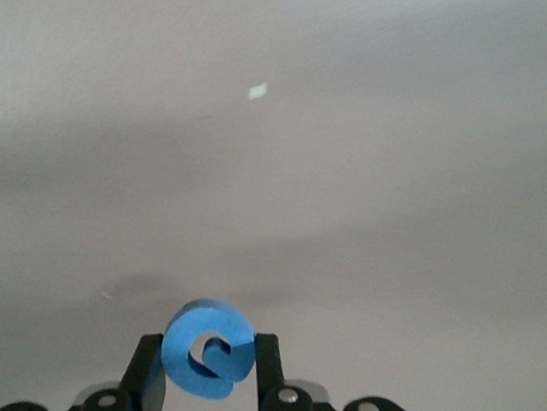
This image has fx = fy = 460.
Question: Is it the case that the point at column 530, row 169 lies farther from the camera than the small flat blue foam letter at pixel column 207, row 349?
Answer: yes

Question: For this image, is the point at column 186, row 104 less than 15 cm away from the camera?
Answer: no

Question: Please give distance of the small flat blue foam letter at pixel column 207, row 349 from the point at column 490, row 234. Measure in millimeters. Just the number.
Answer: 150

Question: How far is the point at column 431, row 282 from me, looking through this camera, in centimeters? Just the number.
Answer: 23.2

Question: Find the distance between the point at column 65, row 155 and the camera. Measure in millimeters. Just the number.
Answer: 198

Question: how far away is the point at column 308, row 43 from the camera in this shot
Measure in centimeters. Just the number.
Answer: 19.5

